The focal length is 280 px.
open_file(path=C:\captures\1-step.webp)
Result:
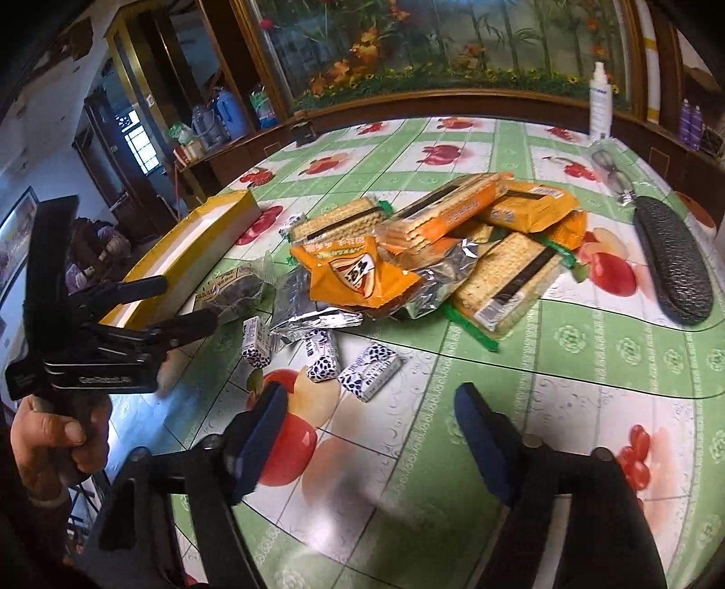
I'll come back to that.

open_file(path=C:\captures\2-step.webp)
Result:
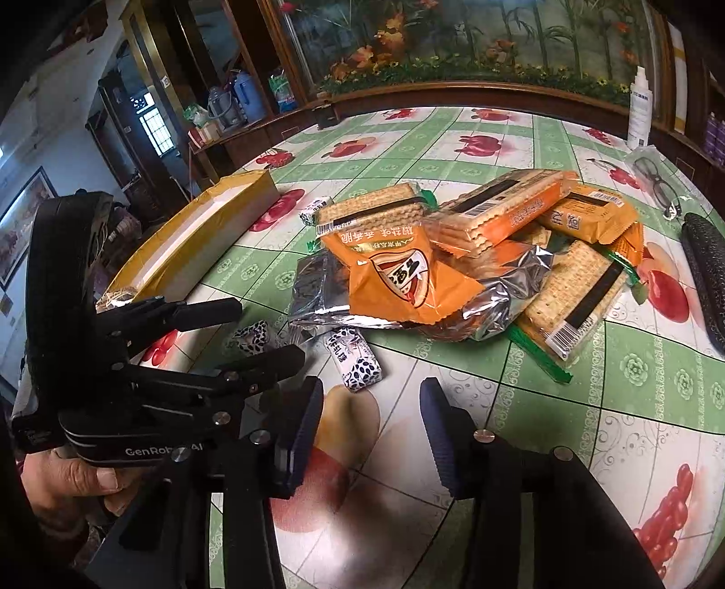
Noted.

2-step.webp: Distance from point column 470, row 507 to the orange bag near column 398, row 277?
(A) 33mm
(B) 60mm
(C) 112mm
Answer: C
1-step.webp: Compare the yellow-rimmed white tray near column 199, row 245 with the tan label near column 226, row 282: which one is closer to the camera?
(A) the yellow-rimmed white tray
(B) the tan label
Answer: B
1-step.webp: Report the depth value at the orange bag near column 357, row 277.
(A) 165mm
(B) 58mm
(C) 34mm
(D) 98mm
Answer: A
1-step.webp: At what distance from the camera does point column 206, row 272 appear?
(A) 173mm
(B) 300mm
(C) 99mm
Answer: B
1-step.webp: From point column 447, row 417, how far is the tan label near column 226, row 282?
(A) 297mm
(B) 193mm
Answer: B
